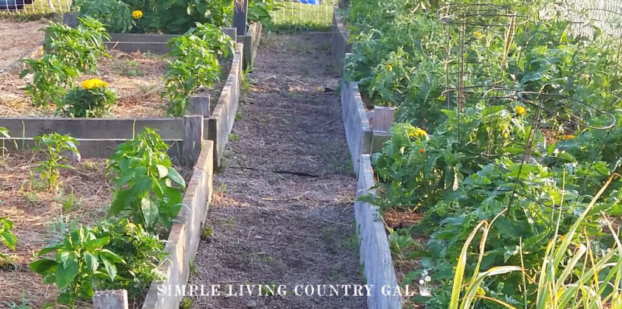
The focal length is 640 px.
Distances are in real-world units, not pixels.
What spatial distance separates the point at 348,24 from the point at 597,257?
7.88 m

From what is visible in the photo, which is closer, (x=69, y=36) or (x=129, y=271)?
(x=129, y=271)

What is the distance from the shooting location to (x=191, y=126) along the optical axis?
14.4 ft

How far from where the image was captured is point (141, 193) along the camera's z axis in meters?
3.17

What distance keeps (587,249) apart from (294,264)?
2194 millimetres

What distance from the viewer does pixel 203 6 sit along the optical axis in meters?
8.32

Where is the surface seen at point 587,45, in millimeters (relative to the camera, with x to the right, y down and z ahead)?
(2639, -1042, 6105)

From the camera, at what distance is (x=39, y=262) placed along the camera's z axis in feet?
8.36

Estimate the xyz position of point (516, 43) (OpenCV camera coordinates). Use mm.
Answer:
(1849, -1000, 5762)

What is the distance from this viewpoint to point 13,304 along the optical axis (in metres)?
2.73

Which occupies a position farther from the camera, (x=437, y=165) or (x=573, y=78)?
(x=573, y=78)

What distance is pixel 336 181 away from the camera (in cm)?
528

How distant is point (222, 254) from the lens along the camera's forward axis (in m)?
4.05

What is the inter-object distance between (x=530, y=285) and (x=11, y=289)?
90.5 inches

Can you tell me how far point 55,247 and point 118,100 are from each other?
11.2 feet

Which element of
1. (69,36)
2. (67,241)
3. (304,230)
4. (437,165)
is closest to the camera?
(67,241)

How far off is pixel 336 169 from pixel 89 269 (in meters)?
3.26

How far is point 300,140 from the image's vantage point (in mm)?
6297

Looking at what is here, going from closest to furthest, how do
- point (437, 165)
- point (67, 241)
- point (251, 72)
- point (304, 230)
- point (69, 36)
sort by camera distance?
point (67, 241) → point (437, 165) → point (304, 230) → point (69, 36) → point (251, 72)

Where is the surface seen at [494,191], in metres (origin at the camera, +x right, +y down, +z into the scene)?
(0.78, 0.16, 2.71)

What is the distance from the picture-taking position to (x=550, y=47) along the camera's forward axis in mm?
5867

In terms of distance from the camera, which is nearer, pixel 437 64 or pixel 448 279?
pixel 448 279

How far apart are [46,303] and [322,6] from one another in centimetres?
1197
